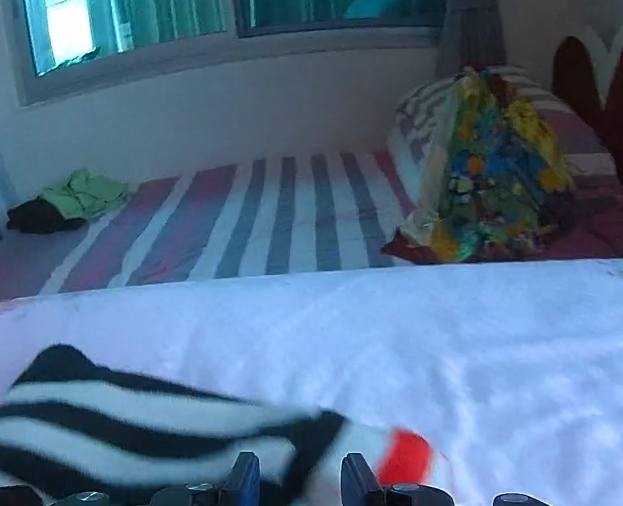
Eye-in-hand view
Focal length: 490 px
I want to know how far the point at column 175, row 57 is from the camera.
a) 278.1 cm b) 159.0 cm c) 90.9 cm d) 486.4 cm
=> b)
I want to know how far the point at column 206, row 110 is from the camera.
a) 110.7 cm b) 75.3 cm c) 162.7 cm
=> c)
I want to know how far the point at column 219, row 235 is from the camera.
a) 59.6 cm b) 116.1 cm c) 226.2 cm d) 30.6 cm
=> b)
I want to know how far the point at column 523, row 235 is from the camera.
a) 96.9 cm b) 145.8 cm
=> a)
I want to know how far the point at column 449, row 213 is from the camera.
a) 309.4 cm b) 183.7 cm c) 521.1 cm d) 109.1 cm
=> d)
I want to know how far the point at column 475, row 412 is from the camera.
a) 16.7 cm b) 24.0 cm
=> b)
